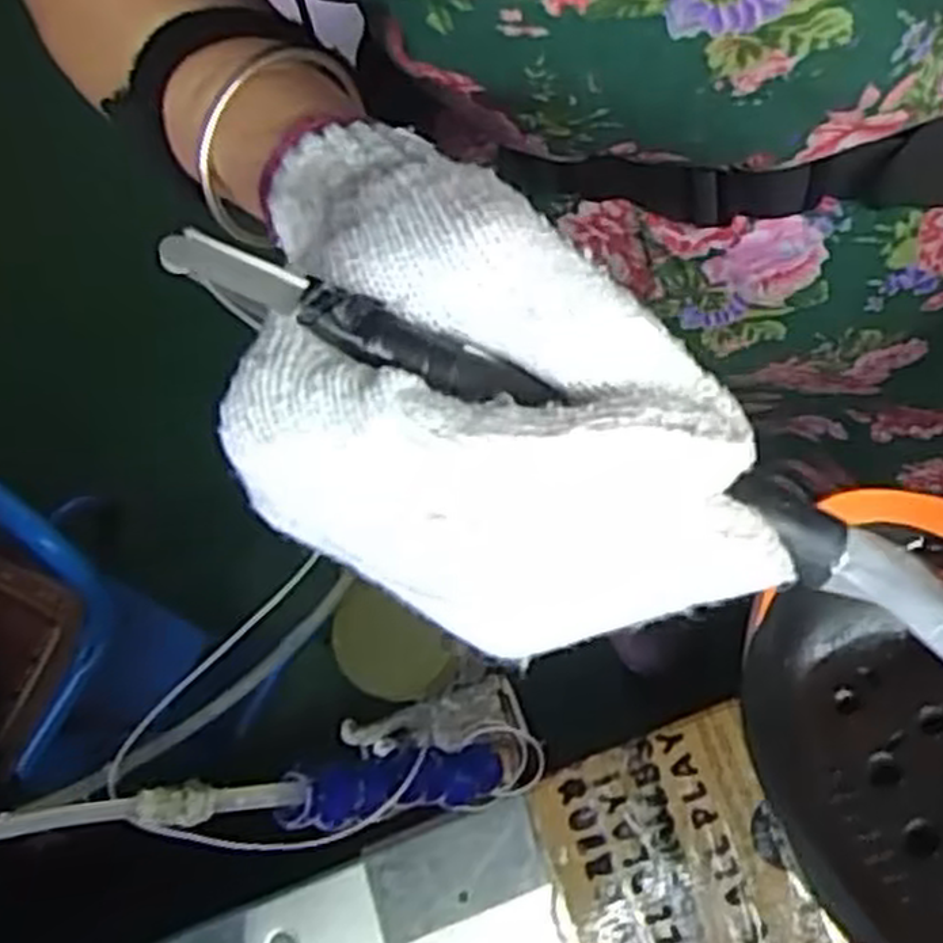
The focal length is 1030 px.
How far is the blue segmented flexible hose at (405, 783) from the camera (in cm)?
45.7
